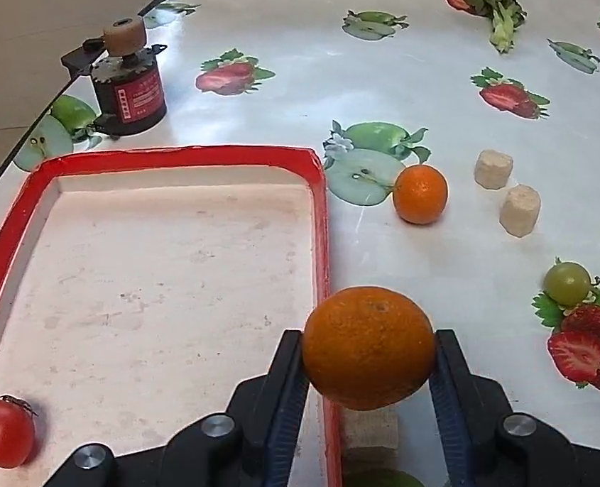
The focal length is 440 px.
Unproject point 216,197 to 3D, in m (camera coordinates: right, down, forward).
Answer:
(-0.056, -0.030, 0.287)

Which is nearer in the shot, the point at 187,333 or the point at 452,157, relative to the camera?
the point at 187,333

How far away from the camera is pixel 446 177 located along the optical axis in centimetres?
29.8

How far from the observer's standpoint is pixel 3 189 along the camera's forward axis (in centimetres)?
27.8

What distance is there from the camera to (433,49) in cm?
43.1

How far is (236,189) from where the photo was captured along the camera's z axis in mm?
290

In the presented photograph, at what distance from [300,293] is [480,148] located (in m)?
0.19

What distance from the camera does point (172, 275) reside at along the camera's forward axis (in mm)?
248

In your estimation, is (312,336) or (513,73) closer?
(312,336)

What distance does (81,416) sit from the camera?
0.633 ft

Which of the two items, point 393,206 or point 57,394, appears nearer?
point 57,394

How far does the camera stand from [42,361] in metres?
0.21

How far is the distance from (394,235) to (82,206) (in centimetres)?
21.8

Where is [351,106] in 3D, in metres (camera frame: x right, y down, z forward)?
(0.041, -0.116, 0.355)

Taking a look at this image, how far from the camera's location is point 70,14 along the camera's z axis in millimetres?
1302

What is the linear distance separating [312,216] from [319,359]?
0.17 m

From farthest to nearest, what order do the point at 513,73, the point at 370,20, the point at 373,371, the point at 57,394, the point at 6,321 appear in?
1. the point at 370,20
2. the point at 513,73
3. the point at 6,321
4. the point at 57,394
5. the point at 373,371

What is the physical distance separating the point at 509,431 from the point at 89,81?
42.5cm

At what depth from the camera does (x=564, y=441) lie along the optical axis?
0.07 m

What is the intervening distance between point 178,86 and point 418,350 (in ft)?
1.19

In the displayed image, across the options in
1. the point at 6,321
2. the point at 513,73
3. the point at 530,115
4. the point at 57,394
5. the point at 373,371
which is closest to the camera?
the point at 373,371

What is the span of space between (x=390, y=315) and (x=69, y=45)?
69.78 inches

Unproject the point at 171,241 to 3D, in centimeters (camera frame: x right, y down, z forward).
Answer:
(-8.0, -0.1, 26.4)
